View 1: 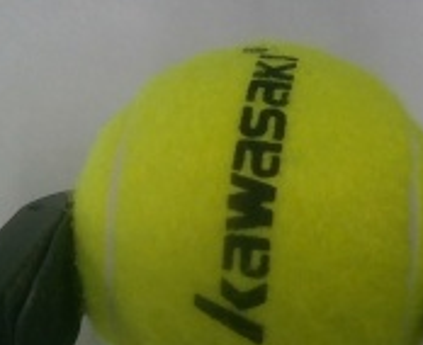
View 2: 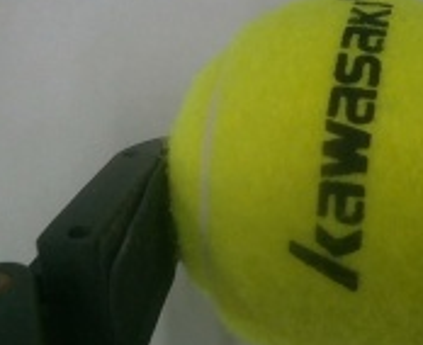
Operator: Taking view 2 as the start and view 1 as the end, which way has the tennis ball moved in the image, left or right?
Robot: Left.
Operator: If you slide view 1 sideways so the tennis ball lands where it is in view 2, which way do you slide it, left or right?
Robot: Right.
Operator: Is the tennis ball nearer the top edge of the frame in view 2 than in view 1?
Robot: Yes.
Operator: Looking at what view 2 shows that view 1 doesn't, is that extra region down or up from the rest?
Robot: Down.
